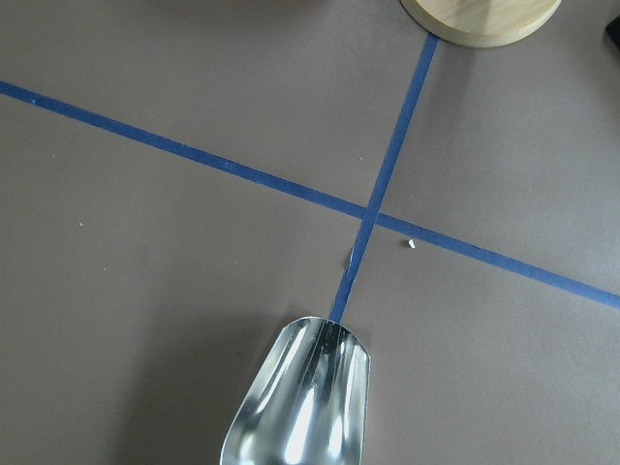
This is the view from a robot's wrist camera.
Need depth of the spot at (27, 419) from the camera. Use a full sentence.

The spot at (27, 419) lies at roughly 0.346 m from the camera.

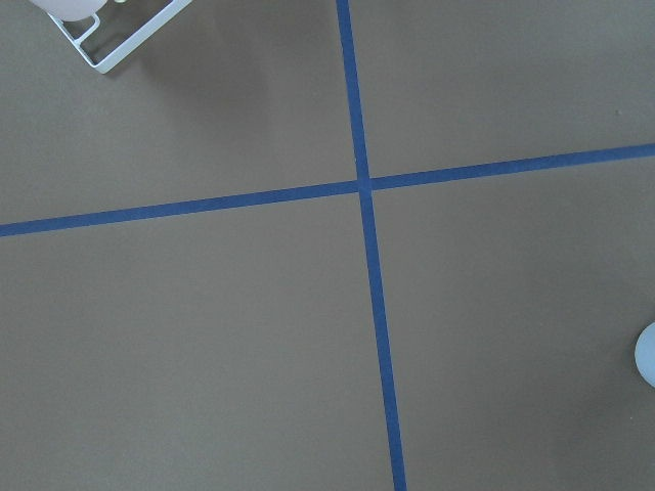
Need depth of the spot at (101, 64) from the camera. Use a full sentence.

The spot at (101, 64) lies at roughly 0.388 m from the camera.

